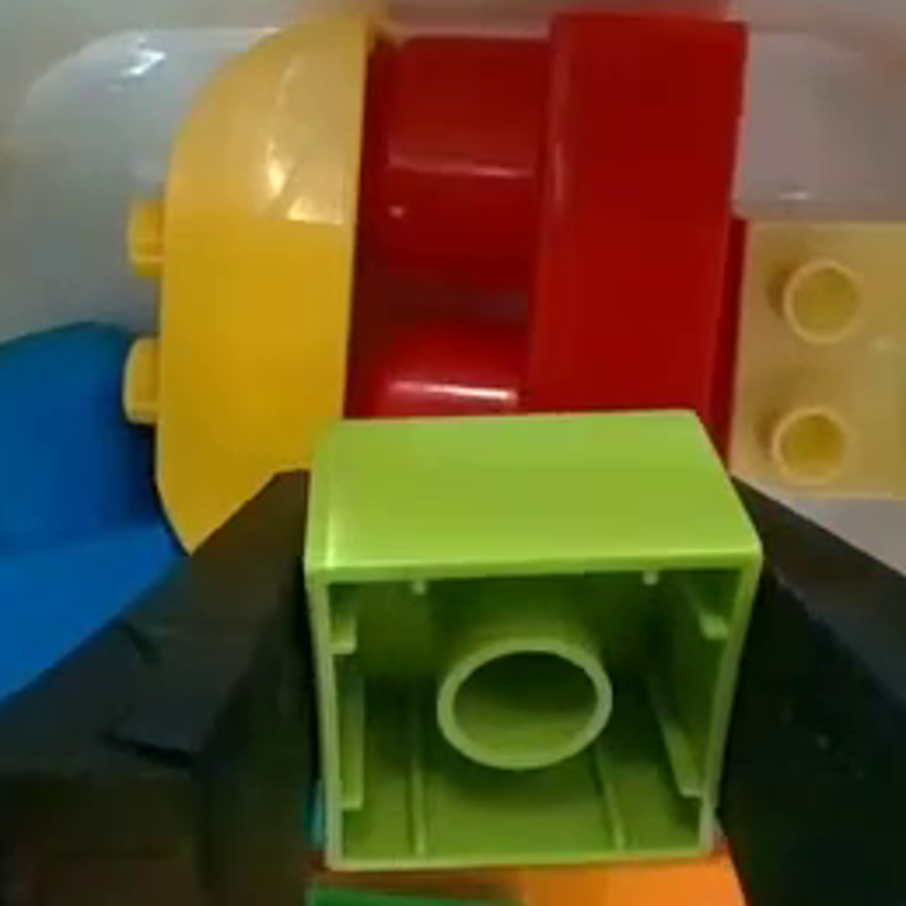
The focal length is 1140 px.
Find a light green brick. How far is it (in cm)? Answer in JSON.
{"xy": [529, 540], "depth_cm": 8.2}
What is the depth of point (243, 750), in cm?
6.7
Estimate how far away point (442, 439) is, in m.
0.095
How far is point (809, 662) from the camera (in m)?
0.074
